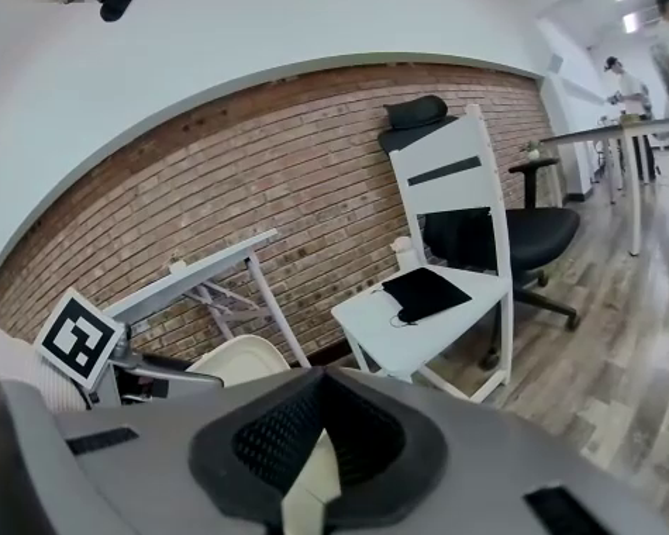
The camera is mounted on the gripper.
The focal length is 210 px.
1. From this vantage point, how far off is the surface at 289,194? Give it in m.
0.920 metres
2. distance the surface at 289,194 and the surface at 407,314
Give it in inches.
28.5 inches
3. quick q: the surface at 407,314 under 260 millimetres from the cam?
no
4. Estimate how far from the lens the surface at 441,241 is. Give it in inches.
30.4 inches
